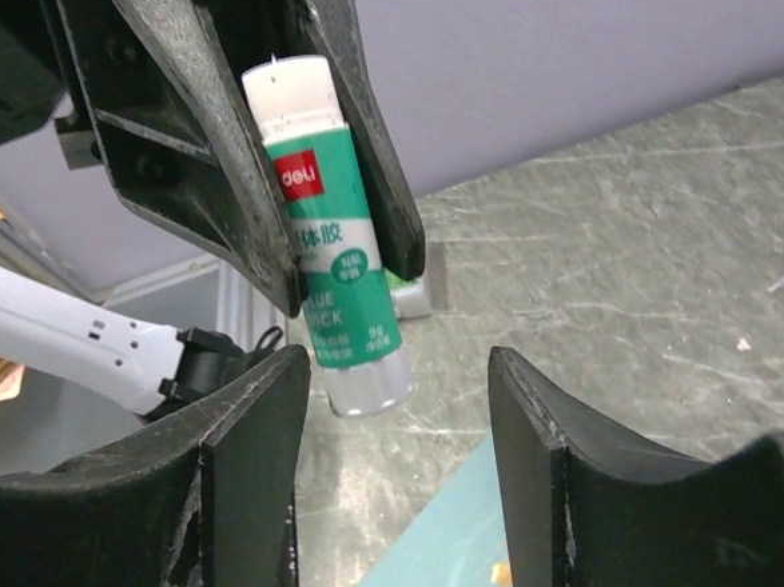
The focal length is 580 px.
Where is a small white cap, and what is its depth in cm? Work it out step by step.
Location: (291, 92)
Edge pixels: (252, 108), (333, 86)
Apparent size = sqrt((333 - 252)^2 + (108 - 86)^2) = 84 px
Physical size: about 1.6 cm
Distance from the camera = focal length * physical size / apparent size = 580 * 1.6 / 84 = 11.0 cm
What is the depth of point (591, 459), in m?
0.072
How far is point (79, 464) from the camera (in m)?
0.077
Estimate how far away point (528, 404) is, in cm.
9.9
